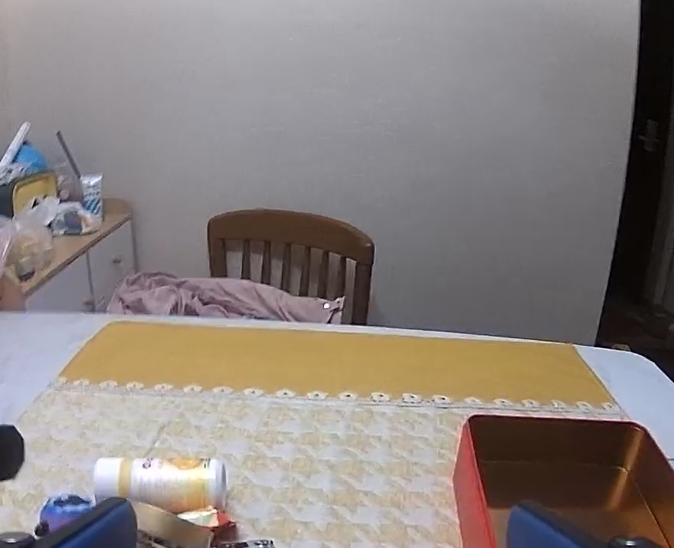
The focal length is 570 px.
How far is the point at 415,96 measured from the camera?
1344 mm

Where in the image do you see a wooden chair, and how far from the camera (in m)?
(292,259), 1.414 m

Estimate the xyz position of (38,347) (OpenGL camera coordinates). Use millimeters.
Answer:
(-415, -89, -713)

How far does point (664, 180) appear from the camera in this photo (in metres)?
2.90

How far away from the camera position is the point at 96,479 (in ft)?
1.33

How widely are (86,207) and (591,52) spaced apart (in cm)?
129.6

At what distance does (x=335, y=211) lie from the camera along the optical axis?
1.43m

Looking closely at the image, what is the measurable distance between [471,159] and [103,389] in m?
1.07

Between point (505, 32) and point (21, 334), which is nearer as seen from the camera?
point (21, 334)

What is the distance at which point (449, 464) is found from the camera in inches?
20.09

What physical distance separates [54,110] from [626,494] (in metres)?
1.48

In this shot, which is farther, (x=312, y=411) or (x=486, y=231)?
(x=486, y=231)

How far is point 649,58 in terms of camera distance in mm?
2696

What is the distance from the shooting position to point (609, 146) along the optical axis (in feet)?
4.48

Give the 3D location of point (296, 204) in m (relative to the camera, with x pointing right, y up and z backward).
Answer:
(-0.100, 0.176, -1.425)

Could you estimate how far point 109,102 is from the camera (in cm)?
133.0

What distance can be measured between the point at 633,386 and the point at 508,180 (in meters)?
0.83

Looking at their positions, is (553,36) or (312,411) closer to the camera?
(312,411)
